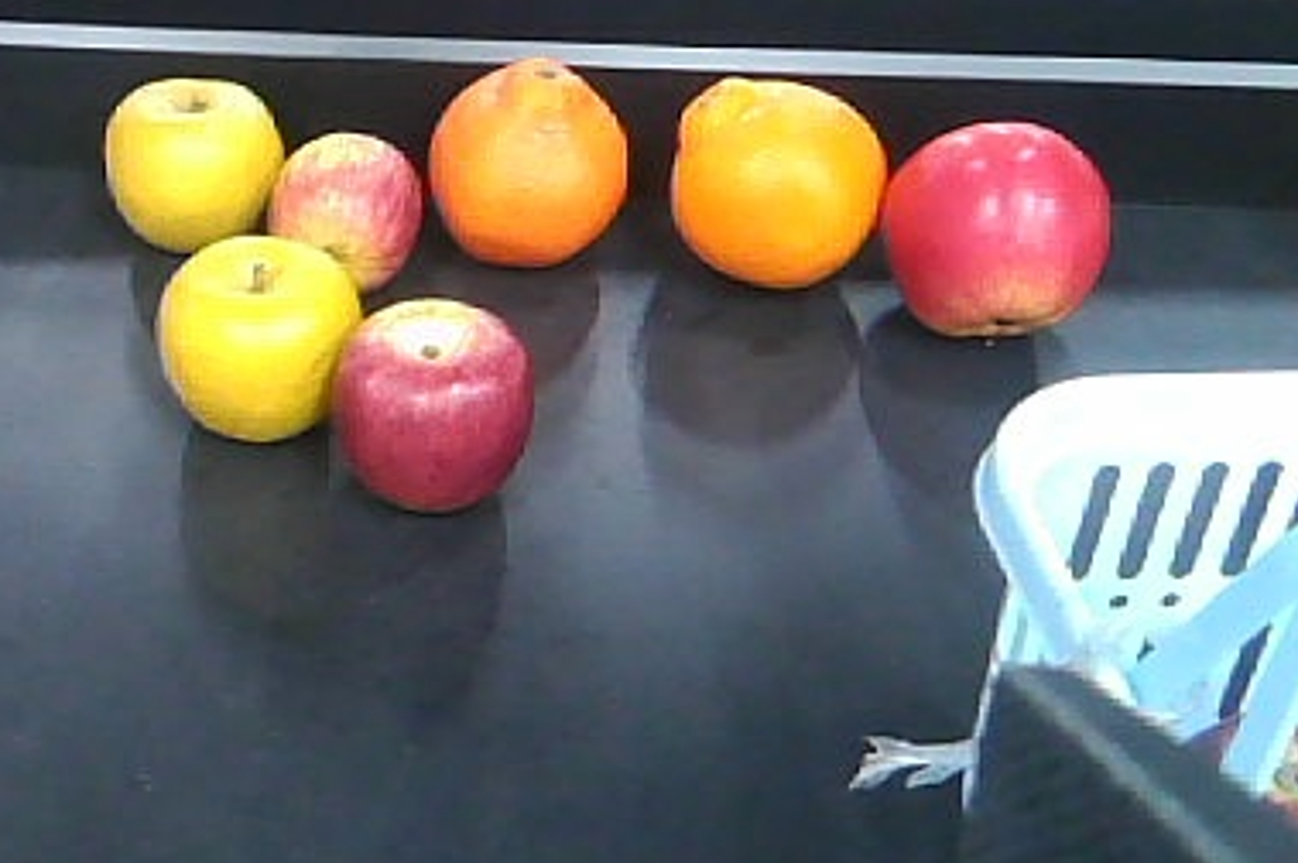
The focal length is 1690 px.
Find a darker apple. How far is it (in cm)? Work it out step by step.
Position in the image: (994, 210)
Edges: (996, 121), (996, 333)
Apparent size = 333 - 121 = 212 px
Real size ≈ 8.9 cm
Depth = focal length × real size / apparent size = 1690 × 8.9 / 212 = 70.9 cm
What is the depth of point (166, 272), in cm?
76.5
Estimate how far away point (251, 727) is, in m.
0.557
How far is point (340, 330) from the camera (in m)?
0.651
